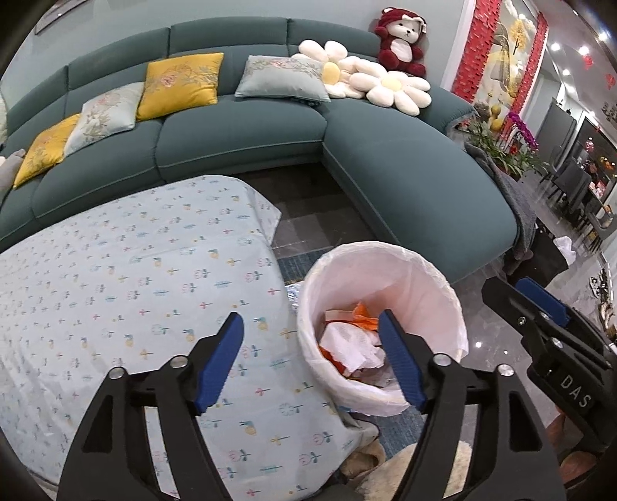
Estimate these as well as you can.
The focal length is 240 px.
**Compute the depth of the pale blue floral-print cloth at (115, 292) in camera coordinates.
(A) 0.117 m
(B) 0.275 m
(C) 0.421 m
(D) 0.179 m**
(B)

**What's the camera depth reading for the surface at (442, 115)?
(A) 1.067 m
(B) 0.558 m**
(A)

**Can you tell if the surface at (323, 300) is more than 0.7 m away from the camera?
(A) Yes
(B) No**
(B)

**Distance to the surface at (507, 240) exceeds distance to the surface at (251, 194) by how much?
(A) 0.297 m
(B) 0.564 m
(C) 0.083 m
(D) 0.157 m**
(D)

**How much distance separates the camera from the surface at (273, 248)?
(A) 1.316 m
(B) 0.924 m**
(B)

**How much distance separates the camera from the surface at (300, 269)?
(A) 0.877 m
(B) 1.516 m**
(A)

